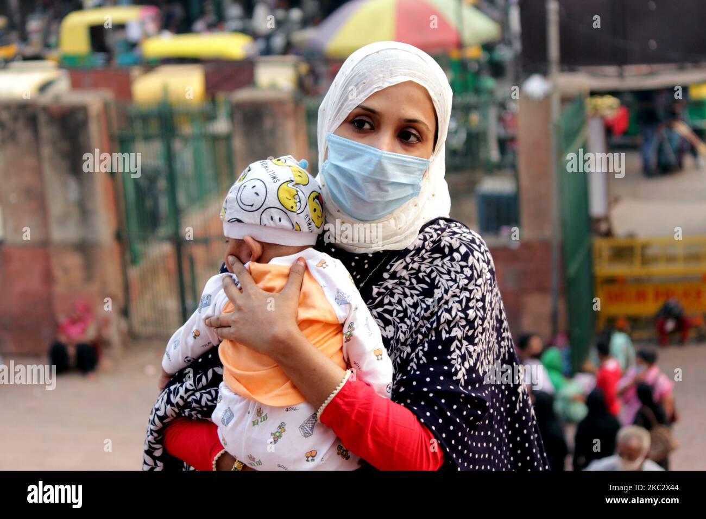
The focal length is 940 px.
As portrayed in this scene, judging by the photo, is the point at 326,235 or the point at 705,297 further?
the point at 705,297

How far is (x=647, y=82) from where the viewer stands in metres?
8.98

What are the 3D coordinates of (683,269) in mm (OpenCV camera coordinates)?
(2998, 91, 8508)

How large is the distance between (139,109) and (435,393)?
24.0 feet

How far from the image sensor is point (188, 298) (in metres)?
8.81

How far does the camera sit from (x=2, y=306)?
880cm

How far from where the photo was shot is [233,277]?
6.32 ft

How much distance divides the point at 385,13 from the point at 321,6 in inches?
398

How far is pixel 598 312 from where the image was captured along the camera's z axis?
861 cm

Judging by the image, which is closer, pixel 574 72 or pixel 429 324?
pixel 429 324

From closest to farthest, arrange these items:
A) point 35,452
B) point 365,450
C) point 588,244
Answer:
point 365,450
point 35,452
point 588,244

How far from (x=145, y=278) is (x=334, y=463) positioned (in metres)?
7.50

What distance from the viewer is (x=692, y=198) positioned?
1283 centimetres

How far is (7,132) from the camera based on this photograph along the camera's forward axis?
8.53 m

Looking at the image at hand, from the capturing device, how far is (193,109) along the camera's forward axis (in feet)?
28.3

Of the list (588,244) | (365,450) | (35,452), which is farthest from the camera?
(588,244)

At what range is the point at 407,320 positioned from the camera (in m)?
1.91

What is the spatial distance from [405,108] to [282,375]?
1.95 ft

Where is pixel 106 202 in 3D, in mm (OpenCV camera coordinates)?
(-2286, -526, 8688)

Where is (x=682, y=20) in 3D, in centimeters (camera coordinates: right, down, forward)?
(314, -228, 895)

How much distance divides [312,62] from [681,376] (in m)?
6.25

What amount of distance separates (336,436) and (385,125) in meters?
0.64

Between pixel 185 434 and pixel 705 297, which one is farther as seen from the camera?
pixel 705 297
